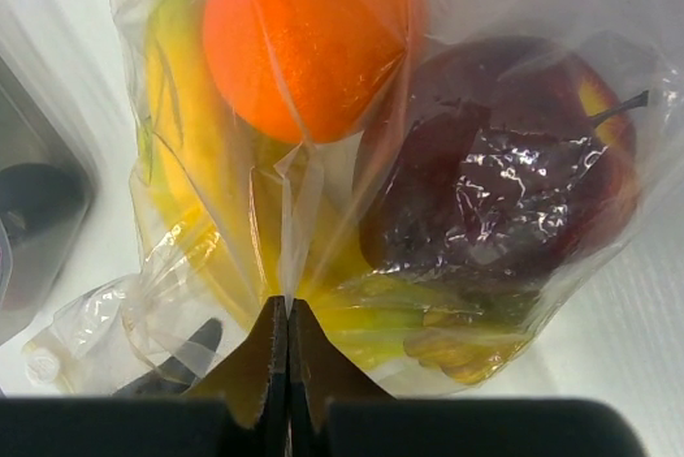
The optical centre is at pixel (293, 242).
What are the camera-frame x, y, z coordinates of the dark red apple, in cm? The axes are x right, y down, z forward. Answer: 7.0, -1.9, 16.3
